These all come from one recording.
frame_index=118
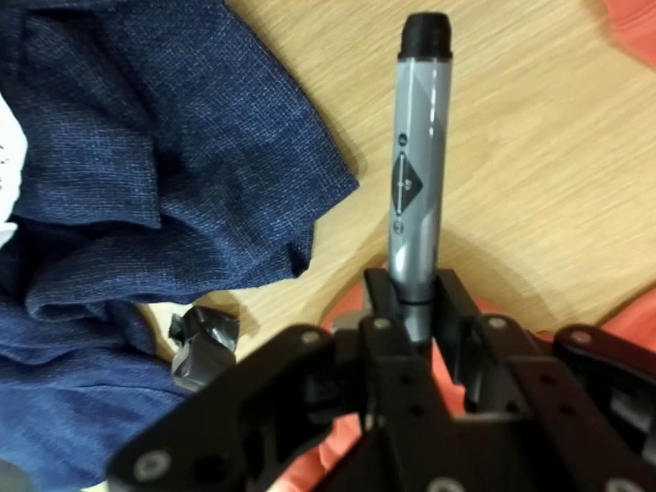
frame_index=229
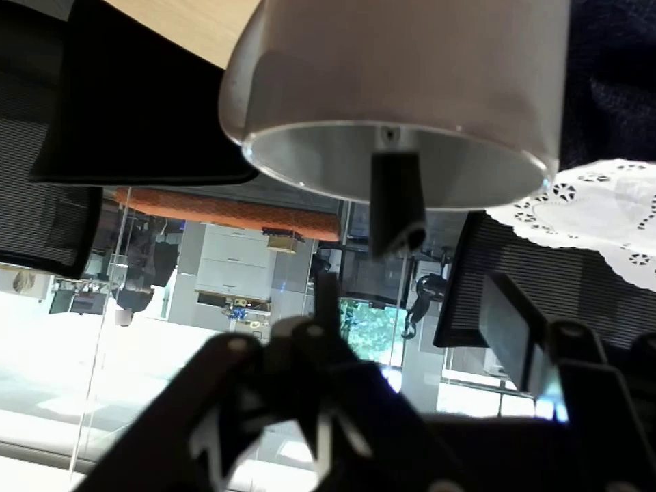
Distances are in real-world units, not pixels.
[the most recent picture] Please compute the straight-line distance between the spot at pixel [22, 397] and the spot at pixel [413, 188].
I'd say 5.42 metres.
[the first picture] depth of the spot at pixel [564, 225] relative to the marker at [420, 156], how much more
Estimated 0.24 metres.
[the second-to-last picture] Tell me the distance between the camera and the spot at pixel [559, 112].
It's roughly 0.34 metres from the lens.
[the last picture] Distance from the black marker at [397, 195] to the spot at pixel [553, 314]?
I get 1.03 metres.
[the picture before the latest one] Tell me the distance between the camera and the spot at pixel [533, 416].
Roughly 0.09 metres.
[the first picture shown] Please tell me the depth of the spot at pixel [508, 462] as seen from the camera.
About 0.09 metres.
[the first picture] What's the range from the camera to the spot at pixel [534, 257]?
I'd say 0.39 metres.
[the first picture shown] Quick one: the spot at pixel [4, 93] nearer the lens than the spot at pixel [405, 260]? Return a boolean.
False
